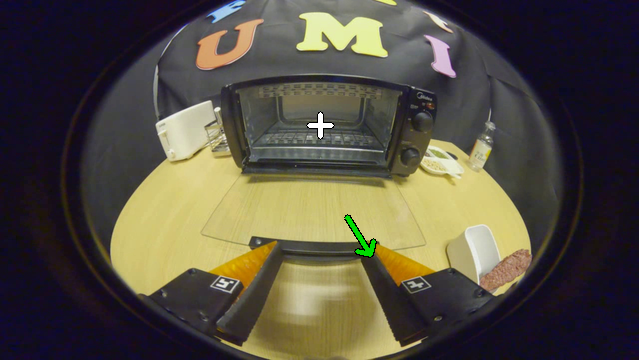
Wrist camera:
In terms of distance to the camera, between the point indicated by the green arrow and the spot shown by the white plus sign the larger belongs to the spot shown by the white plus sign.
